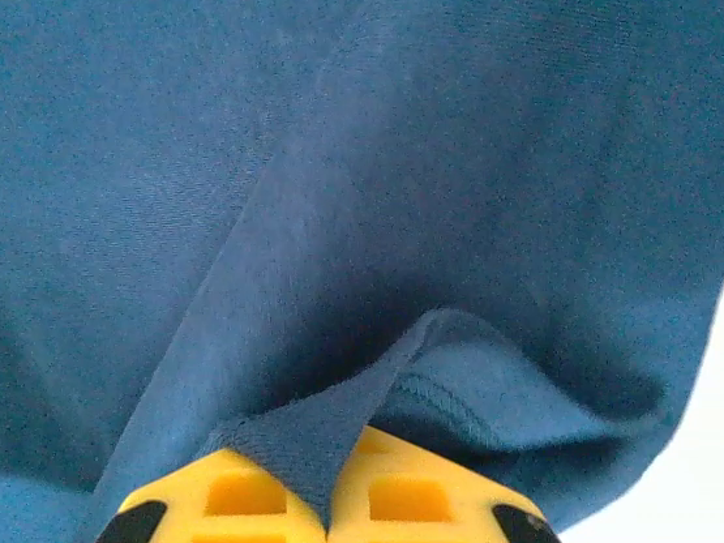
How much more forward travel do the fingers need to be level with the t-shirt seen at (337, 145), in cm? No need to be exact.

Approximately 5 centimetres.

If the end effector should aim straight at the t-shirt seen at (337, 145), what in-plane move is needed, in cm? No need to be exact.

Approximately 0 centimetres right and 4 centimetres up.

